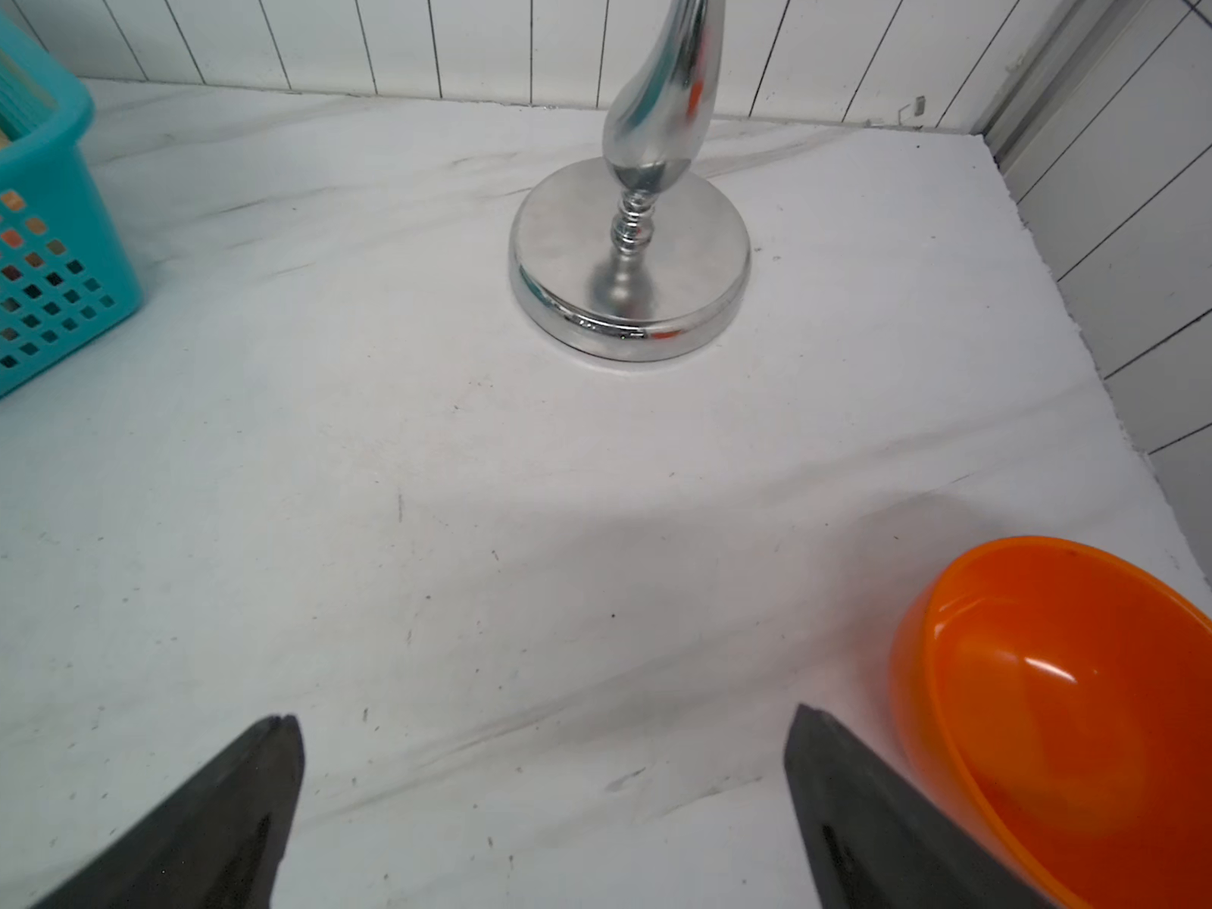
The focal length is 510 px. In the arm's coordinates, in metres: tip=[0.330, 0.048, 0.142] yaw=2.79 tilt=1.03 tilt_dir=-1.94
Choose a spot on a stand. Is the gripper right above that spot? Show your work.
Stand: pixel (630, 261)
Going straight down, the gripper lands at: (531, 775)
Error right in the image ~ 0.053 m
Error up in the image ~ 0.238 m
Image right, in the arm's axes = (cos(yaw), sin(yaw)) = (cos(2.79), sin(2.79)) = (-0.939, 0.344)
Image up, in the arm's axes = (-sin(yaw), cos(yaw)) = (-0.344, -0.939)
Move = error right * image right + error up * image up = 0.053 * (-0.939, 0.344) + 0.238 * (-0.344, -0.939) = (-0.132, -0.205) m
Target = tip + move = (0.330, 0.048) + (-0.132, -0.205) = (0.198, -0.157) m
Distance to move = sqrt((-0.132)**2 + (-0.205)**2) = 0.244 m
Lined up (within 0.02 m)? 0.244 >= 0.02, so no
